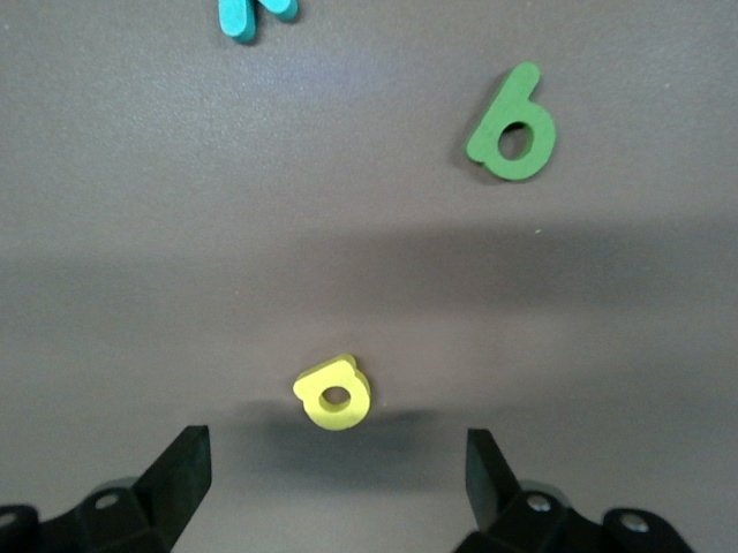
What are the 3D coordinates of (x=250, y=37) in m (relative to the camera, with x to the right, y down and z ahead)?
(-0.038, -0.077, 0.141)

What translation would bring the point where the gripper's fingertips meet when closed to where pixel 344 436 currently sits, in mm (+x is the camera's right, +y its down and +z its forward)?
(0, 1, 8)

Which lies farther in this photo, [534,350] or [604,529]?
[534,350]

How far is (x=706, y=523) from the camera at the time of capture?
0.560 feet

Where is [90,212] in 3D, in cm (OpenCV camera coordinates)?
(-10.1, -2.4, 15.8)

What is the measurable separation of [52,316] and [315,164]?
4.59 inches

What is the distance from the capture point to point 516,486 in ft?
0.378

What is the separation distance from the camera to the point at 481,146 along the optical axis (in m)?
0.139

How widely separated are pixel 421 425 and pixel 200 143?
129 millimetres

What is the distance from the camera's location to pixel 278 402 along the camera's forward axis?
6.71 inches

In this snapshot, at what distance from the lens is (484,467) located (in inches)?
4.89

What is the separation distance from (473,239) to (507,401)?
0.062 m

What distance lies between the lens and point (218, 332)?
0.165m

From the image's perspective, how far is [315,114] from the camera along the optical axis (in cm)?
14.6

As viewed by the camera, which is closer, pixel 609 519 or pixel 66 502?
pixel 609 519

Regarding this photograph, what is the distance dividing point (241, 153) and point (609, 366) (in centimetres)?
14.9

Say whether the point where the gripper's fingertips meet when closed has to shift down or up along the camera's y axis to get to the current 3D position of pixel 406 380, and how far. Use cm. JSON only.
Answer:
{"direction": "up", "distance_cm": 2.2}

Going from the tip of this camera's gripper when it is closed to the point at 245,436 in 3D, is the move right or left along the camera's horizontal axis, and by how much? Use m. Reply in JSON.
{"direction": "left", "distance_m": 0.039}

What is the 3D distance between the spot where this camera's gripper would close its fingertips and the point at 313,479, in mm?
28

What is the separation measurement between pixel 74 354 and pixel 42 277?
1.24 inches

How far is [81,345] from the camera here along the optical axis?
0.558 ft

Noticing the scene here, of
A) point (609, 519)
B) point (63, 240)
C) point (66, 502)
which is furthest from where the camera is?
point (66, 502)

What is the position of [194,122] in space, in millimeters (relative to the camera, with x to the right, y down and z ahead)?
(-60, -52, 149)

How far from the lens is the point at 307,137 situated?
14.8cm

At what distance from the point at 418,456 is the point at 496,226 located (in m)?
0.092

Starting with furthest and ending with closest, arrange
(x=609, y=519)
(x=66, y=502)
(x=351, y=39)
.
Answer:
(x=66, y=502) > (x=351, y=39) > (x=609, y=519)

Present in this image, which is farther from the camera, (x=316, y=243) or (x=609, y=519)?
(x=316, y=243)
